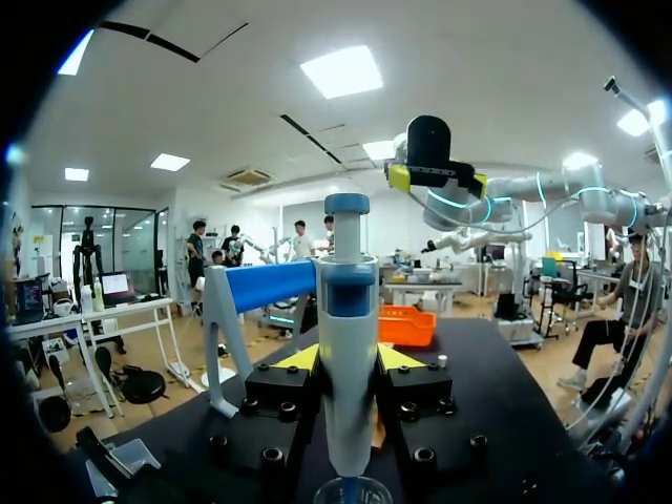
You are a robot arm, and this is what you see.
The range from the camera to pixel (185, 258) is 3.63m.
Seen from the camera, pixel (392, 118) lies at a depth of 2.23m.
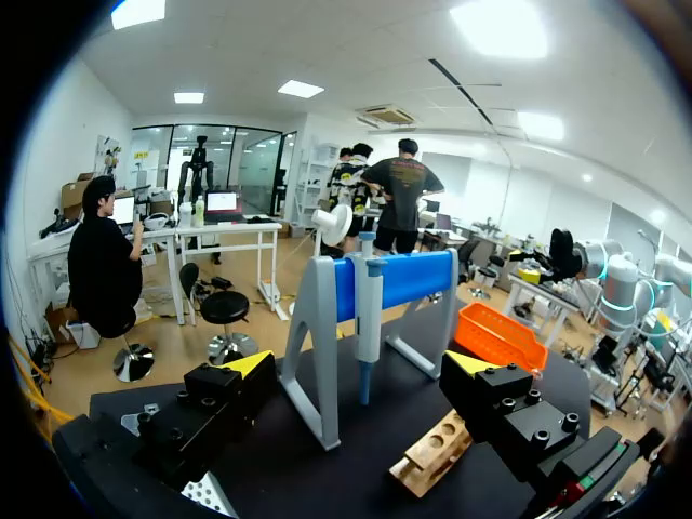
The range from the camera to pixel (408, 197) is 2.05m.
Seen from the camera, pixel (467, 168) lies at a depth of 4.76m.
